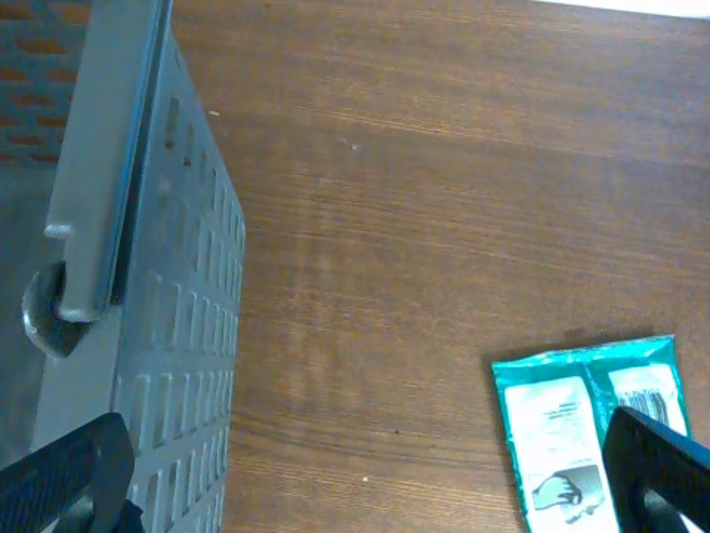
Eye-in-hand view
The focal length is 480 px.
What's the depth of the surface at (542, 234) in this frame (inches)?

15.5 inches

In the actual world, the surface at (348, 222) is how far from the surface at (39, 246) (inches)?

9.4 inches

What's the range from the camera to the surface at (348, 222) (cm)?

40.4 centimetres

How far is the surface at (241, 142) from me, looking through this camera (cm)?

42.4 centimetres

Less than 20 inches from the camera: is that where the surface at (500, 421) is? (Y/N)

Y

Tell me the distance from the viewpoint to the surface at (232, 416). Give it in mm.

371 millimetres

